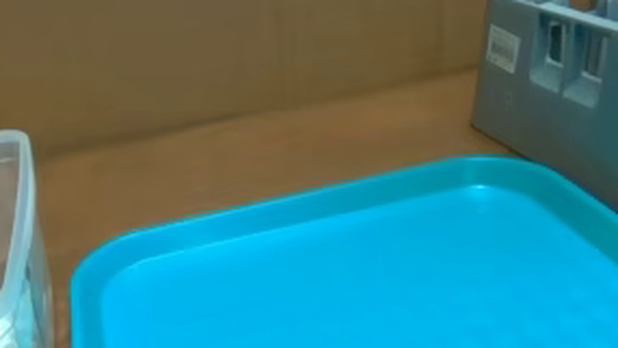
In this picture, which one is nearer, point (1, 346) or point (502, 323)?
point (1, 346)

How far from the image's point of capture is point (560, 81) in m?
0.479

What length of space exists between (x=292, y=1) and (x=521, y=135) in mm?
210

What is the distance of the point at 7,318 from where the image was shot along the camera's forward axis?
240 mm

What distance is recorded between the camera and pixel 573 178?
1.581 feet

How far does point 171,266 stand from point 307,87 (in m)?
0.263

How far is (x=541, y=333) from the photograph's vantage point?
0.354m

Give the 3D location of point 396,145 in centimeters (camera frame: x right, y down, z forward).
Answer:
(6.3, -2.0, 55.4)

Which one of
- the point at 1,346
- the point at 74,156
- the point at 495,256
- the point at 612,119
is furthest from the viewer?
the point at 74,156

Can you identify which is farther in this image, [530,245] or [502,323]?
[530,245]

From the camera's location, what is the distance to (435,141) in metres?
0.555

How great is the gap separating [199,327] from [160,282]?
0.170 ft

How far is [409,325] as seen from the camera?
363 mm

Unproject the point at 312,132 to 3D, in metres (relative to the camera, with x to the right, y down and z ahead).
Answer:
(0.000, -0.033, 0.585)

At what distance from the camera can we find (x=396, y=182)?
47.2 centimetres

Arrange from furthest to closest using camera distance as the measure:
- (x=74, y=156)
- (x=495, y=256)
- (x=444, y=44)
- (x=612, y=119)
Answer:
(x=444, y=44) > (x=74, y=156) > (x=612, y=119) > (x=495, y=256)

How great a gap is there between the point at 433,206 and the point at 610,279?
113 mm

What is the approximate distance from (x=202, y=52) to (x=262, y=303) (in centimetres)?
27.7

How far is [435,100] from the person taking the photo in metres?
0.622

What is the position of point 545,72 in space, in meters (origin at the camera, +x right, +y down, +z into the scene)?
(0.150, -0.065, 0.494)

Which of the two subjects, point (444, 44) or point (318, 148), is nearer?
point (318, 148)

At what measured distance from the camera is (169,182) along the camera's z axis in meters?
0.528

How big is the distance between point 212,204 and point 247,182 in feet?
0.116
